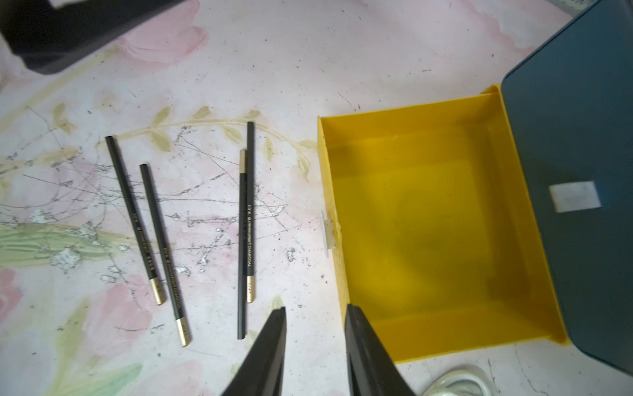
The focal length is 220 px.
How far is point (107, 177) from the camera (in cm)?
23.8
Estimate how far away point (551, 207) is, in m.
0.153
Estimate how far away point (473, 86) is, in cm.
26.7
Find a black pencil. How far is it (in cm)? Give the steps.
Pixel: (165, 254)
Edges: (144, 164), (186, 345)
Span in the image = sqrt((186 - 144)**2 + (345 - 164)**2) = 186 px
Real span ~ 17.6 cm
Distance = focal length * real span / span in the image = 220 * 17.6 / 186 = 20.8 cm
